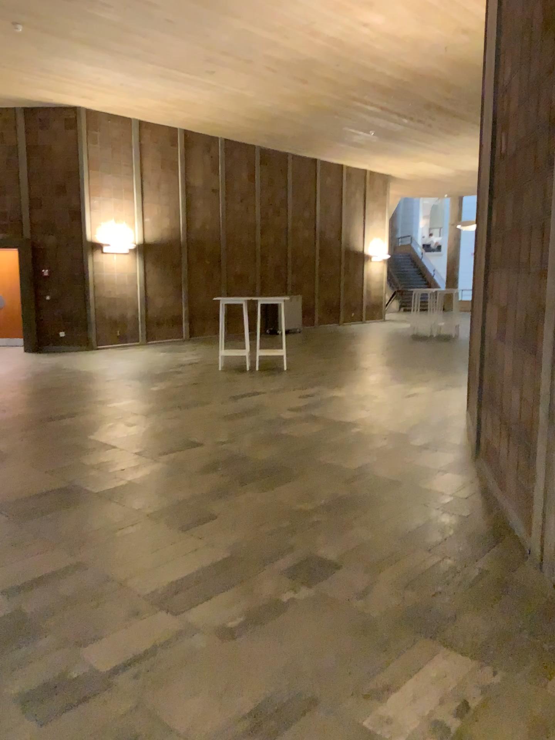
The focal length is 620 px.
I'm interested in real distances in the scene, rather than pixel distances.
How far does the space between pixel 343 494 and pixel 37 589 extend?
2.09 meters

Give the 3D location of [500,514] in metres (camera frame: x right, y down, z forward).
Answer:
(1.41, 0.93, 3.91)

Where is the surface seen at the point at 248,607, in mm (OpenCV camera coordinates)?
(-140, 1113, 2867)

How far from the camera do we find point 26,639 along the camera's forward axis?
260 centimetres

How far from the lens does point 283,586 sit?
10.0ft

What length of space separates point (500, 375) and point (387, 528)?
4.38 ft

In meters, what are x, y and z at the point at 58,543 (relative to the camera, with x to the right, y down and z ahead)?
(-1.26, 1.00, 3.52)

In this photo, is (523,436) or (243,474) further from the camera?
(243,474)

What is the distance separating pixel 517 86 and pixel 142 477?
141 inches

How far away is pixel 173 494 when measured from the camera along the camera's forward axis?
425cm

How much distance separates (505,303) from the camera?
161 inches

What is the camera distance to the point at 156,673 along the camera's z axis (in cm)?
238

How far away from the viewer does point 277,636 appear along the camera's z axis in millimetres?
2639

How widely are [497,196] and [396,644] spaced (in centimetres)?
278

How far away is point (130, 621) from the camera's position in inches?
108

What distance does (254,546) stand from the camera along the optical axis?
3.50 metres

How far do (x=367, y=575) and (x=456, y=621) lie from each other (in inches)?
21.3

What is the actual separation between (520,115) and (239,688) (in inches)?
136

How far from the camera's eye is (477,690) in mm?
2291
